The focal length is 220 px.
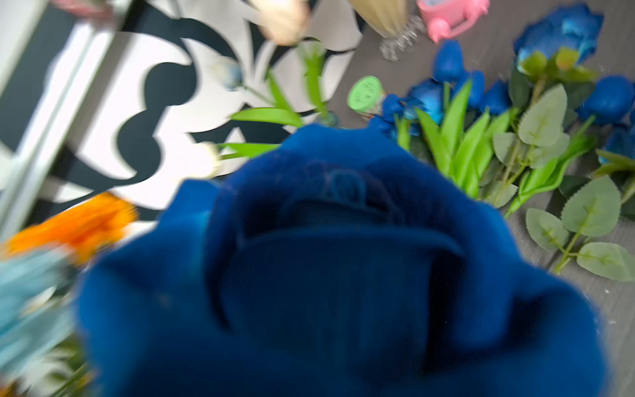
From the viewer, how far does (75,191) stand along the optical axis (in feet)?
1.236

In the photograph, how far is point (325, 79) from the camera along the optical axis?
0.594 meters

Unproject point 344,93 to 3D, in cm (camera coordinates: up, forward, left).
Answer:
(22.8, 55.5, -5.1)

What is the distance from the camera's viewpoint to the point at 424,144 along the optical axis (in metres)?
0.305

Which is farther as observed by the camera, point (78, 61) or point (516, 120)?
point (78, 61)

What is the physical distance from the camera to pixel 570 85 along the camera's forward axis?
21.5cm

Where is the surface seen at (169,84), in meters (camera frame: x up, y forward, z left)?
(0.186, 0.413, 0.287)

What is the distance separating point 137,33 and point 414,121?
1.533 feet

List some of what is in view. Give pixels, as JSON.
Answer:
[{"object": "deep-blue fabric rose", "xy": [343, 275]}]

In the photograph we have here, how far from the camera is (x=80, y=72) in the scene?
324 mm

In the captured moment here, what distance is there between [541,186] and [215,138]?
1.773ft

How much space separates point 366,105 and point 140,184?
0.457m

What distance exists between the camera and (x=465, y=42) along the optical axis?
0.380 m

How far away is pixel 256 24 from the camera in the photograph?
471mm

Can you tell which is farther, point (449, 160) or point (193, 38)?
point (193, 38)

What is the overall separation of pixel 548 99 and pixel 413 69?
264mm

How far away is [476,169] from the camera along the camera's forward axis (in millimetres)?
258
